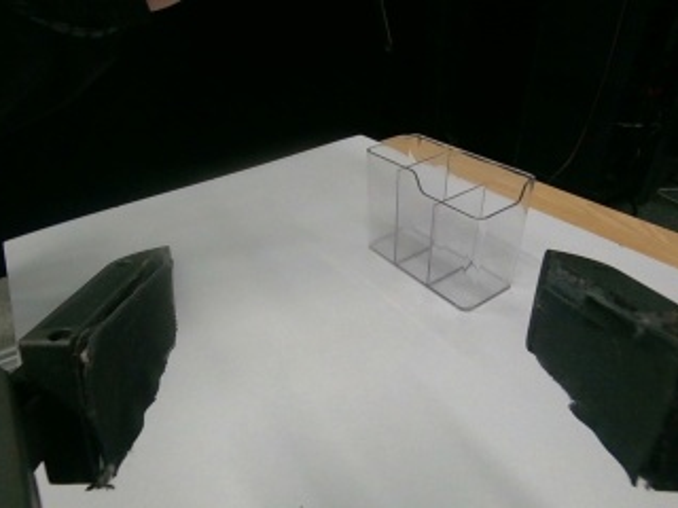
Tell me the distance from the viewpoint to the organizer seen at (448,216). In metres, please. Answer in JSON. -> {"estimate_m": 0.350}
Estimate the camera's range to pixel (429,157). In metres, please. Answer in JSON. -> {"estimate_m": 0.412}
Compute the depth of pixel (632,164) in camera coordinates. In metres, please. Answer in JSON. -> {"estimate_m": 1.676}
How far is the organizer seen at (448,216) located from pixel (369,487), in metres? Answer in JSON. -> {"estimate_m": 0.194}
